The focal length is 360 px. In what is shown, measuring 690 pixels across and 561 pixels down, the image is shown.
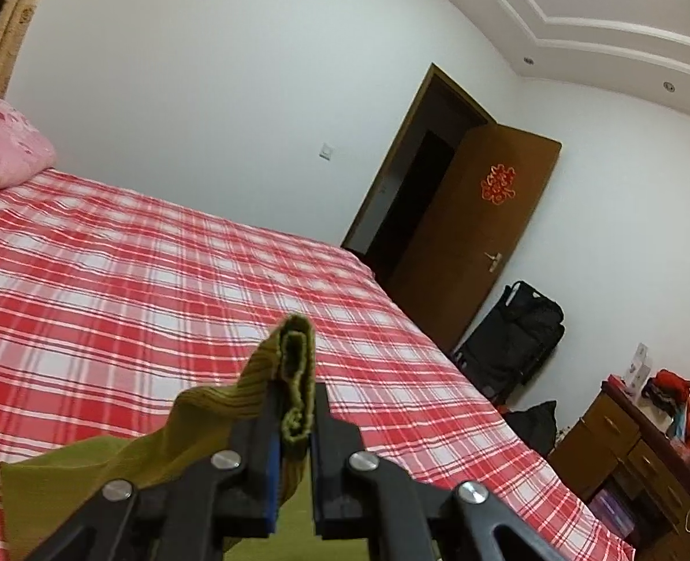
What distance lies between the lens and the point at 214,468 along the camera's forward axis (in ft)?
0.22

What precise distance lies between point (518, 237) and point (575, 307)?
685 mm

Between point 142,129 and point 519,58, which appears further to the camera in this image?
point 519,58

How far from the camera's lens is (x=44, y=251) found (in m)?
0.50

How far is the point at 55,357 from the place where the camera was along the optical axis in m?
0.33

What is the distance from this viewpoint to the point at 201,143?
1810 mm

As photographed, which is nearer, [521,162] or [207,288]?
[207,288]

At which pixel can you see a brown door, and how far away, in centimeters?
(469, 232), 275.1 centimeters

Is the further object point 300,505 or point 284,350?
point 300,505

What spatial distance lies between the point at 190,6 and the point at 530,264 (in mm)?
2737

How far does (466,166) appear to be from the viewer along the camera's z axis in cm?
288.9

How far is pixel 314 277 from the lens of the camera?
1163 mm

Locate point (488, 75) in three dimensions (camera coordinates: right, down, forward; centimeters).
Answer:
(129.7, -177.0, 251.3)

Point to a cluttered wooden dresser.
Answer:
[653,475]

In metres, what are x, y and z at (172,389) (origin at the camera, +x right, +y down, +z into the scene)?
(-0.235, 0.149, 0.427)

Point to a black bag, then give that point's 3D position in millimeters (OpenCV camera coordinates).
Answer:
(515, 342), at (1153, 390, 2147)

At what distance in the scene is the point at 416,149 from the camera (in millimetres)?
4194

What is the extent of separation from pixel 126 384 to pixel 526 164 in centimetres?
284.3

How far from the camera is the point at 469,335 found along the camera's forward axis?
2.50 metres

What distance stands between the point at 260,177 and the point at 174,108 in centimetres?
70.1
